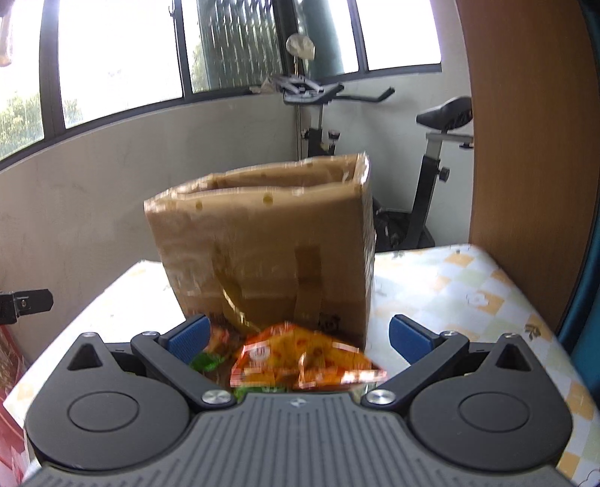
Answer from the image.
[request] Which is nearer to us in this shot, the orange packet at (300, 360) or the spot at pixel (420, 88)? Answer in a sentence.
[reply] Of the orange packet at (300, 360) and the spot at pixel (420, 88), the one in front from the camera's view is the orange packet at (300, 360).
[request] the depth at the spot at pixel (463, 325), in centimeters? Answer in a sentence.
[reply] The spot at pixel (463, 325) sits 34.9 centimeters from the camera.
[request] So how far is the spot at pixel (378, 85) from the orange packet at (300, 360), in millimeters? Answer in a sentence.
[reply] The direct distance between the spot at pixel (378, 85) and the orange packet at (300, 360) works out to 1386 millimeters.
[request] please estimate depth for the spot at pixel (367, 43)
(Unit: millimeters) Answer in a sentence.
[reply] The z-distance from the camera to the spot at pixel (367, 43) is 1273 millimeters.
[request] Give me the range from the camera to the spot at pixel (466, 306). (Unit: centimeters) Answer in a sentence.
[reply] The depth of the spot at pixel (466, 306) is 38.5 centimeters.
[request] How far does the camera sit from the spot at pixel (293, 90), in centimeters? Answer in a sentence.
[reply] Along the camera's viewing axis, the spot at pixel (293, 90) is 114.5 centimeters out.
